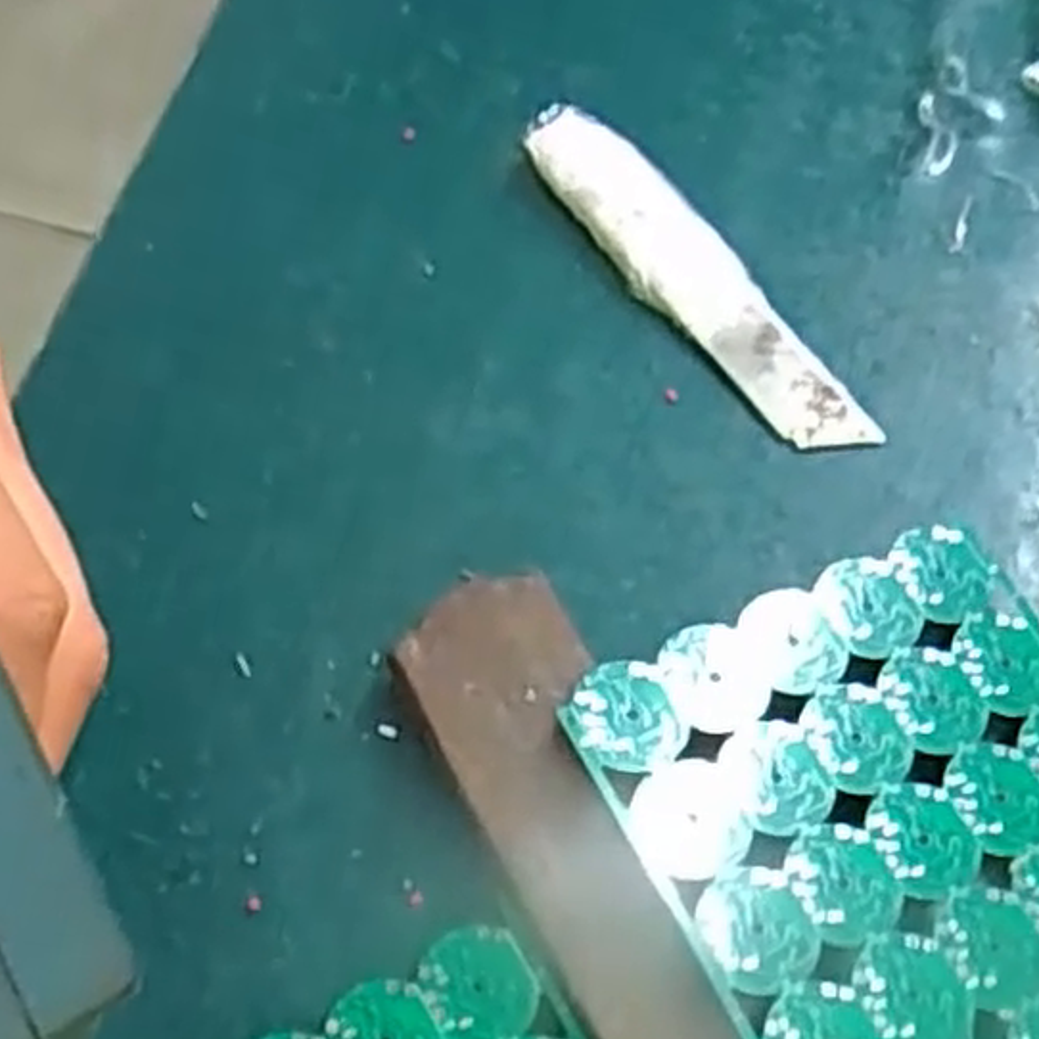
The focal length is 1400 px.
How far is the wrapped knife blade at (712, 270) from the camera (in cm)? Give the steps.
Opposite edges: (538, 115), (849, 448)
Real span: about 10.2 cm
Apparent span = sqrt((849 - 538)^2 + (448 - 115)^2) = 456 px
Distance from the camera = focal length * real span / apparent span = 1400 * 10.2 / 456 = 31.3 cm
